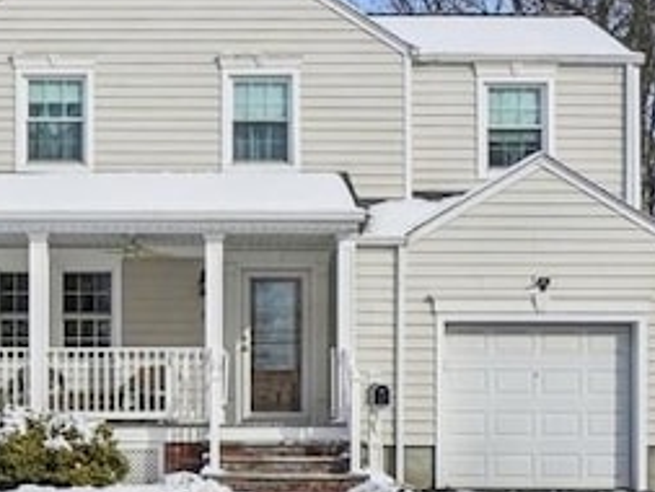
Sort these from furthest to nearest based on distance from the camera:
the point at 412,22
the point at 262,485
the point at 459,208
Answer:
1. the point at 412,22
2. the point at 459,208
3. the point at 262,485

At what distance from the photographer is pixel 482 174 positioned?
18117 mm

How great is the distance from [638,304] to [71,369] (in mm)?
7087

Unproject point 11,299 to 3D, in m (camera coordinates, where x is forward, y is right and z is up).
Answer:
(17.13, -4.30, -0.72)

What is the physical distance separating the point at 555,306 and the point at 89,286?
20.4ft

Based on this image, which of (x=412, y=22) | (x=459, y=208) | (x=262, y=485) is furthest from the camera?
(x=412, y=22)

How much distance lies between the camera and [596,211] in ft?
52.8

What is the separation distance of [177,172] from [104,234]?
2052mm

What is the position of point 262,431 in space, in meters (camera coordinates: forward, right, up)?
(15.16, -0.78, -2.23)

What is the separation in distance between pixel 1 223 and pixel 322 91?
495 cm

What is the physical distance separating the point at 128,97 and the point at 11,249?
8.53 ft

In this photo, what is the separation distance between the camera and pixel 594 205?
52.8 feet

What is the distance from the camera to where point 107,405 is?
15418 millimetres

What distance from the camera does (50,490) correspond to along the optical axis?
13.2 meters

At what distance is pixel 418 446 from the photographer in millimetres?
15774

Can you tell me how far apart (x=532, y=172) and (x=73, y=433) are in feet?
21.2

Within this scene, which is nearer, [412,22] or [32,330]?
[32,330]

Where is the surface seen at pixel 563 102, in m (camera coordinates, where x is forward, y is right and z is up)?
(18.51, 3.35, 2.03)

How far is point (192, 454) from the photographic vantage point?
1503 centimetres

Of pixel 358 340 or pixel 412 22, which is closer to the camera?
pixel 358 340

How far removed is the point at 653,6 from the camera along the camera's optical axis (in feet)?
89.5

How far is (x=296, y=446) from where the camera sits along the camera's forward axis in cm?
1506

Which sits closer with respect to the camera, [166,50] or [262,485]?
[262,485]
